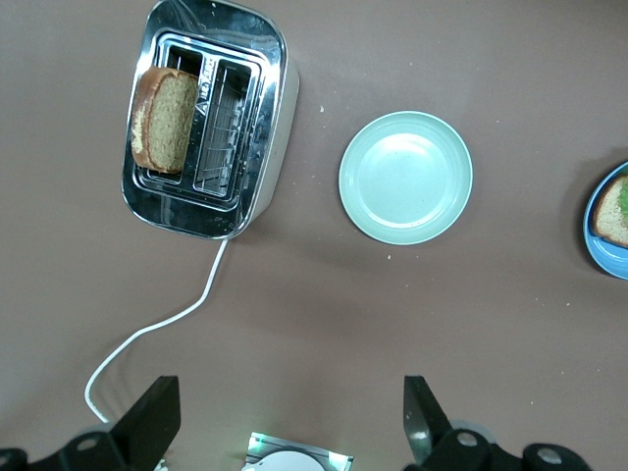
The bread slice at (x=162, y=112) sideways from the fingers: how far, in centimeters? Left by 14.2 cm.
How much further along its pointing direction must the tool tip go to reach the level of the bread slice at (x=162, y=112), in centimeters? 22.3 cm.
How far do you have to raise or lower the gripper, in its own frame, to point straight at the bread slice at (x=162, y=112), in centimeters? Up by 16.9 cm.
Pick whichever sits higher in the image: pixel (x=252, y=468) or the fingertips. The fingertips.
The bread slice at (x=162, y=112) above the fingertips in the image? Yes.
